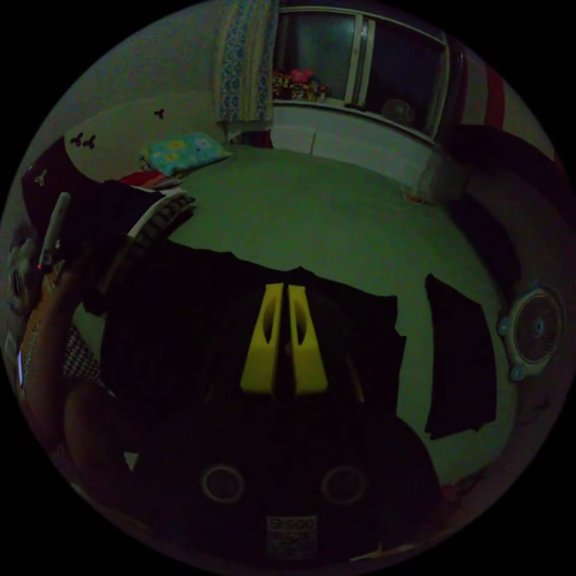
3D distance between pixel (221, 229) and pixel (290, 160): 94.4 centimetres
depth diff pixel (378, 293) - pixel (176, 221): -7.5 centimetres
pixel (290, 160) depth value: 98.8 centimetres
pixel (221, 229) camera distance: 45.7 centimetres
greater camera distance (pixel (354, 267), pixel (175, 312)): Pixel (354, 267)
